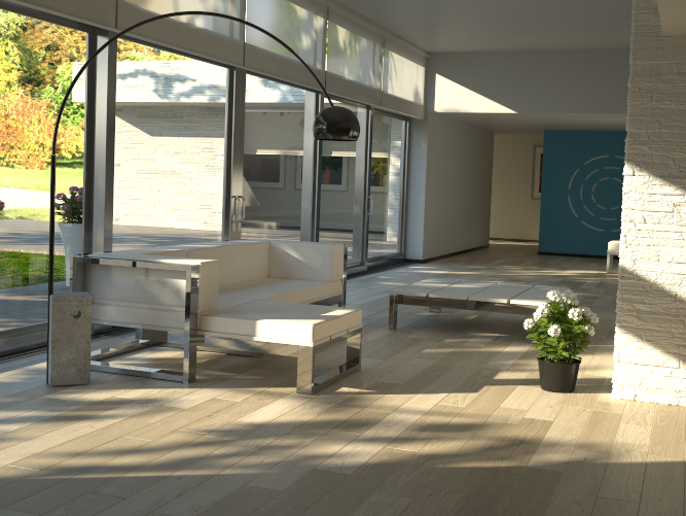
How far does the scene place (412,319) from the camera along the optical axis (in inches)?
302

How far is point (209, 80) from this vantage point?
7.44 meters

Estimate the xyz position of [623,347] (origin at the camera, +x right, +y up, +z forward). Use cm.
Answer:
(153, -49, 498)

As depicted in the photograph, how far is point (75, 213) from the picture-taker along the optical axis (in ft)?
19.9

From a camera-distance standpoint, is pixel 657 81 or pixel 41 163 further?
pixel 41 163

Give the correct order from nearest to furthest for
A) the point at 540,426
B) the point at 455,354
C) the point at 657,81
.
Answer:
the point at 540,426 < the point at 657,81 < the point at 455,354

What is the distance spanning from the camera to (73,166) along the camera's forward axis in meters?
6.02

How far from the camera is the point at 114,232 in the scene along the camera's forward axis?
636 cm

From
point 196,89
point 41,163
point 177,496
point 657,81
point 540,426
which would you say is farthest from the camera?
point 196,89

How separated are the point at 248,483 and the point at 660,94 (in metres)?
3.01

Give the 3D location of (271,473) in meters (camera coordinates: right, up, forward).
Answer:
(-0.27, -0.82, 3.50)

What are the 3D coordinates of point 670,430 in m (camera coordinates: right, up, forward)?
(1.56, -0.82, 4.38)

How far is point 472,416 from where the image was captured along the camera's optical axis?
14.7 ft

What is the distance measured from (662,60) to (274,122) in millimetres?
4511

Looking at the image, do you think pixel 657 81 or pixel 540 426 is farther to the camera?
pixel 657 81

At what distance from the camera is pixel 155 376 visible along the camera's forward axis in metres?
5.04

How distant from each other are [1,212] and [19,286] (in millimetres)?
488

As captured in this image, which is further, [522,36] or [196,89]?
[522,36]

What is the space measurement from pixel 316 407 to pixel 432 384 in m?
0.89

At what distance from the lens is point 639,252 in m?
4.90

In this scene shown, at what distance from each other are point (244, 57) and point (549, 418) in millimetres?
4628

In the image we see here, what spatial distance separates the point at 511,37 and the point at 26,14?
7409mm

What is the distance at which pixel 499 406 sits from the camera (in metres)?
4.73
